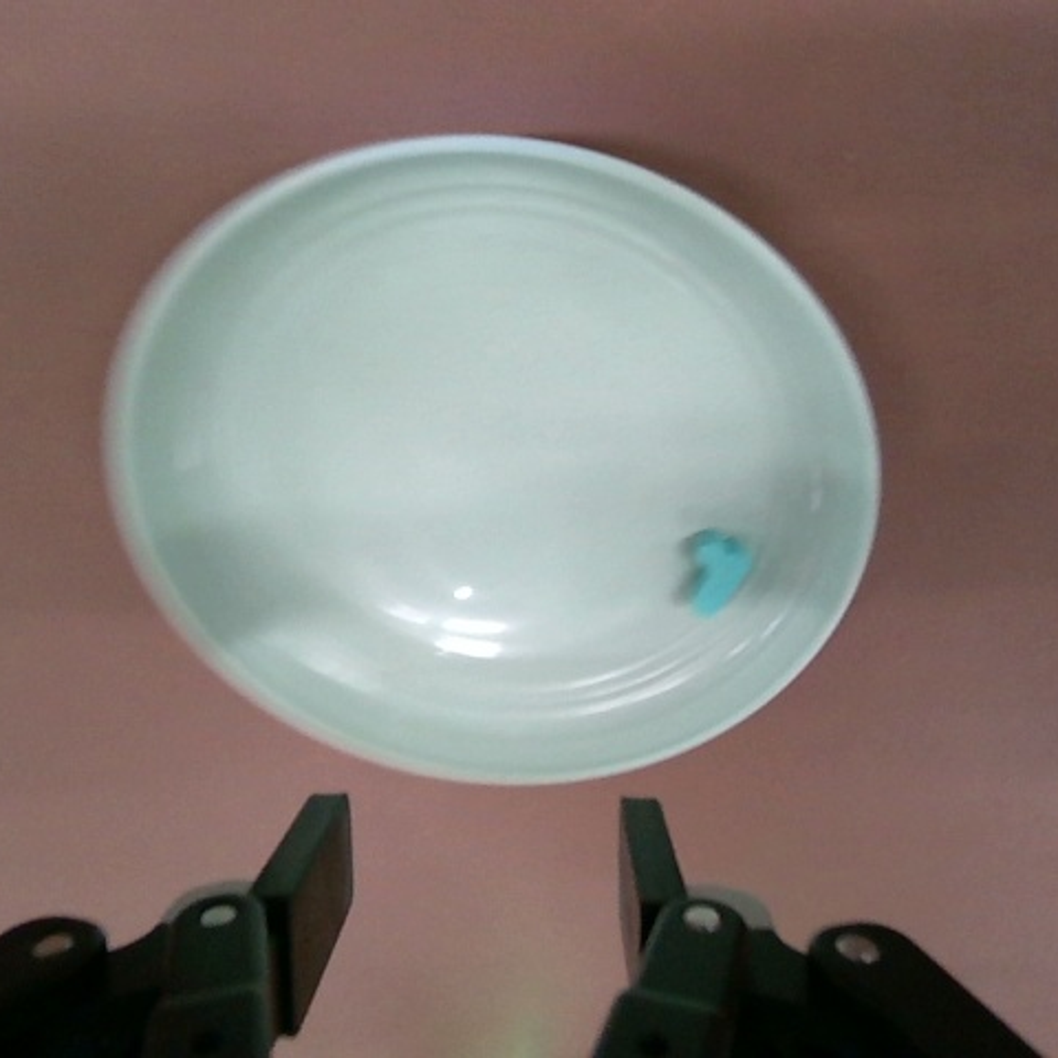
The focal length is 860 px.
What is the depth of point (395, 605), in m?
0.273
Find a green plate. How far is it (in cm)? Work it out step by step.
Location: (232, 285)
Edge pixels: (106, 460), (878, 460)
Apparent span = 878 − 106 = 772 px
Actual span ≈ 20.6 cm
Distance from the camera = focal length × actual span / apparent span = 860 × 20.6 / 772 = 22.9 cm
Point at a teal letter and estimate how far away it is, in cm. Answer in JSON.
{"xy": [719, 569], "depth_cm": 25.1}
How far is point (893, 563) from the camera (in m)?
0.257
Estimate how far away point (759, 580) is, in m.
0.251
